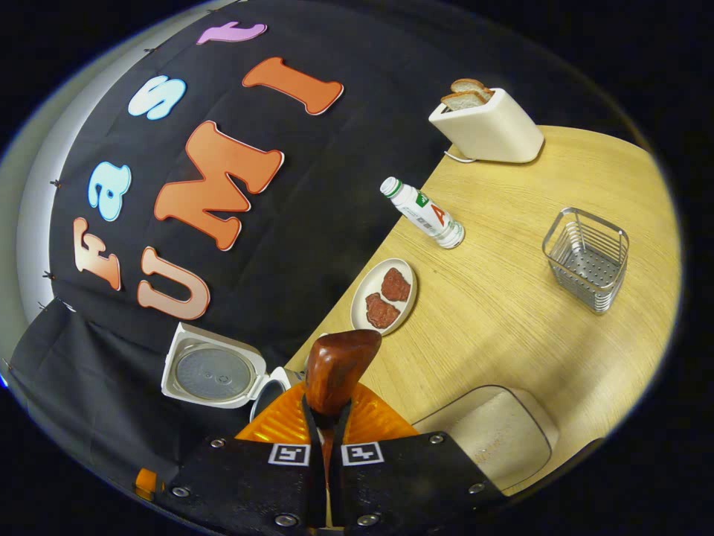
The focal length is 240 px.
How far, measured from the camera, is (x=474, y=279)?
382 millimetres

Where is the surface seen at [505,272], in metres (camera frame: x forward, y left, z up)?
(0.333, -0.244, -0.007)

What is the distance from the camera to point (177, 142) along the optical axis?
43.0 cm

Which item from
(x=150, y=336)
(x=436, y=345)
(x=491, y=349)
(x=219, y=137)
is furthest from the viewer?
(x=150, y=336)

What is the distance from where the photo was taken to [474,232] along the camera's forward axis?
1.402 ft

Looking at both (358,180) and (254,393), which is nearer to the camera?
(254,393)

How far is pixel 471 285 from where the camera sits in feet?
1.253

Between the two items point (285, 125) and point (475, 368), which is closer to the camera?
point (475, 368)

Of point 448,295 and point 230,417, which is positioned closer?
point 448,295

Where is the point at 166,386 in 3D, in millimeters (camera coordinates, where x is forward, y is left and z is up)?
(324, 402, -296)

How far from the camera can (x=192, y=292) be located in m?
0.642

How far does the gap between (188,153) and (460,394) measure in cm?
85.9

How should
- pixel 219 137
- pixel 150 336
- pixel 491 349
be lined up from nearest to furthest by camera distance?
pixel 491 349
pixel 219 137
pixel 150 336

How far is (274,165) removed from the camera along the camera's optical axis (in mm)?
551

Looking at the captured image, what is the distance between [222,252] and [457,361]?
667 mm

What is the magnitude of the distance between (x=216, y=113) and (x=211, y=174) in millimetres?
213

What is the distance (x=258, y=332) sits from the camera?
78.0 centimetres

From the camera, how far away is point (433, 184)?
0.615 metres

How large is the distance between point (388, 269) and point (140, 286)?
0.833 metres

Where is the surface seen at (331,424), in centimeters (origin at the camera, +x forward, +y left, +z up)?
(9.6, 1.0, -9.0)

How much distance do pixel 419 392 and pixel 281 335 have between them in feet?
1.995

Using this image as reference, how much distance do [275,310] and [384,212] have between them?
50.2 centimetres

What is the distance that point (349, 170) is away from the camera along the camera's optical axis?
61.0 cm
